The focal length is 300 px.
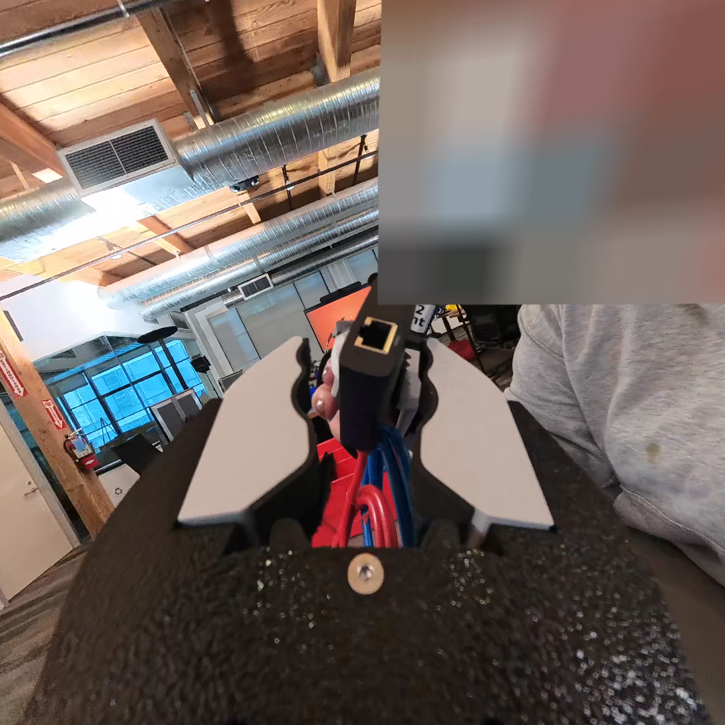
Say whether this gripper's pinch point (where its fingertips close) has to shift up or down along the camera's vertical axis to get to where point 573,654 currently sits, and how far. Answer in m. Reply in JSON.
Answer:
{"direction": "down", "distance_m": 0.049}

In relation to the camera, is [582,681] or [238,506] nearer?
[582,681]

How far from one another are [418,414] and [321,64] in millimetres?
3805

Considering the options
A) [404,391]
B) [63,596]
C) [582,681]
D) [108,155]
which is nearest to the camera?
[582,681]

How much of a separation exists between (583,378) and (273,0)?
3394 mm

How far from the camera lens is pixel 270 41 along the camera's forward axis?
2.489 meters

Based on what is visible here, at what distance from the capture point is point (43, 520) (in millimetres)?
3663

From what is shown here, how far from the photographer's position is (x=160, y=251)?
4.762 meters

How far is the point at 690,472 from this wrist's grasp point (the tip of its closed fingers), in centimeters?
24.1

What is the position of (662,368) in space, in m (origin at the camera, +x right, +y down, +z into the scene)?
(0.230, 0.004, 0.234)

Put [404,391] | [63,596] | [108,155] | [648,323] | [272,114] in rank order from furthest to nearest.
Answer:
[63,596]
[272,114]
[108,155]
[648,323]
[404,391]

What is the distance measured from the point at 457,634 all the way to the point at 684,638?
317mm

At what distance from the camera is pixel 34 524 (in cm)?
355.6

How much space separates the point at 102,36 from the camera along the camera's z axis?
1.988m

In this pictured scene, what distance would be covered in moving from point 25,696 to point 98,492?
5.233 ft

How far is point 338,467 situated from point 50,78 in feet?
10.904

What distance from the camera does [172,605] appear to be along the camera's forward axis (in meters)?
0.046

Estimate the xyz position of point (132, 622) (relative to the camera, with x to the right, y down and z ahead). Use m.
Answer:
(-0.035, 0.040, 0.047)

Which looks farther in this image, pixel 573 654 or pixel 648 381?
pixel 648 381

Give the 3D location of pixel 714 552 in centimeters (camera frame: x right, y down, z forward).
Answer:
(24.2, 13.0, 20.9)

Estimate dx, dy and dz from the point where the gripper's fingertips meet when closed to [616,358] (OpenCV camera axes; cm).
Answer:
(22.0, 0.6, 12.1)

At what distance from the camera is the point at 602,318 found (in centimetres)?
26.5

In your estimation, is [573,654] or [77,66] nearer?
[573,654]

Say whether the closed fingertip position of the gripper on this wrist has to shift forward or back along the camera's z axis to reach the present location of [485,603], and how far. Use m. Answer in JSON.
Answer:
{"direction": "back", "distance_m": 0.098}

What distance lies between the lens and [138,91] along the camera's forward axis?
7.867ft

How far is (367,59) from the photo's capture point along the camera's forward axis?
2933 mm

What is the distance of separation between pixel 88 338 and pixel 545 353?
17.467 feet
